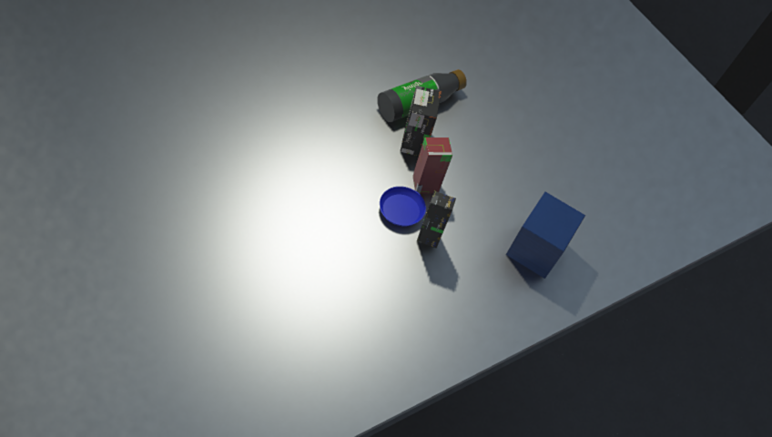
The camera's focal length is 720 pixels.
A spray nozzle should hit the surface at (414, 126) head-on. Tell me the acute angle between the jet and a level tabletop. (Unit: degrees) 0 deg.
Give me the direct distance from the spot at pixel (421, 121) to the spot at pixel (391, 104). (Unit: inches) 3 in.
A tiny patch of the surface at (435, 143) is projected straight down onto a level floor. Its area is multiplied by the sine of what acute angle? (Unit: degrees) 90 deg.
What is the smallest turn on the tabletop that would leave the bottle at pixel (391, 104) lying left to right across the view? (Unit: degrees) 33 deg.
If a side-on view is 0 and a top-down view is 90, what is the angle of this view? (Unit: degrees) 55 deg.
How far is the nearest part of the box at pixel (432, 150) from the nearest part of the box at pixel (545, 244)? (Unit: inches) 5 in.
